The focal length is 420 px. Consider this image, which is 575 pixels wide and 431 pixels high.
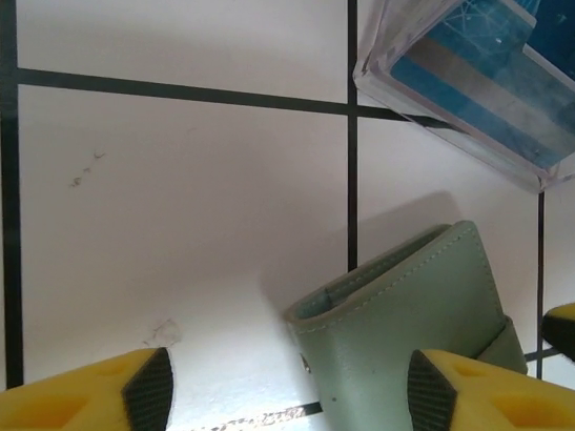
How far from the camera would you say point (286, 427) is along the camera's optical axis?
134 millimetres

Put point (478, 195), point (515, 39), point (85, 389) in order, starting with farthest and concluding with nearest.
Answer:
point (478, 195), point (515, 39), point (85, 389)

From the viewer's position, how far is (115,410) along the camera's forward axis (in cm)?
6.6

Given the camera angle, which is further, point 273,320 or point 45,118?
point 273,320

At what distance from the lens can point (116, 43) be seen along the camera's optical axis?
4.36 inches

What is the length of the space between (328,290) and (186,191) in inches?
2.15

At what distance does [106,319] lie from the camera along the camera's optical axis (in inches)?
4.37

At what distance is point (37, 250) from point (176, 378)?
0.05 meters

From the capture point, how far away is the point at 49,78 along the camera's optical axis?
10.4 centimetres

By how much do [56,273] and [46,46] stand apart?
5.8cm

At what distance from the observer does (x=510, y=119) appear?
0.15 m

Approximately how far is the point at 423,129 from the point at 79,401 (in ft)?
0.45

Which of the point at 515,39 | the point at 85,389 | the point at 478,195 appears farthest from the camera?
the point at 478,195

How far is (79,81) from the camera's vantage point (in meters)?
0.11

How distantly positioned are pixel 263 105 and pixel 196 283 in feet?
0.19

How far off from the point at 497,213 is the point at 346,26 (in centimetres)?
9.8

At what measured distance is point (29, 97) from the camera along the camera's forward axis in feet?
0.34

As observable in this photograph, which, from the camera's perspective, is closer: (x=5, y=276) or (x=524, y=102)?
(x=5, y=276)

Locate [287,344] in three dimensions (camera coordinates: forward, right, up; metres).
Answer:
(0.134, 0.000, -0.041)

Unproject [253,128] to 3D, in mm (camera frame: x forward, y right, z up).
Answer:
(127, -10, 27)

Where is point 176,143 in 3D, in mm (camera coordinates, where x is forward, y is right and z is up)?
(118, -32, 20)

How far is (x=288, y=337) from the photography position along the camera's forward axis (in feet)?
0.44

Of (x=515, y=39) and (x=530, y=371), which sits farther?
(x=530, y=371)
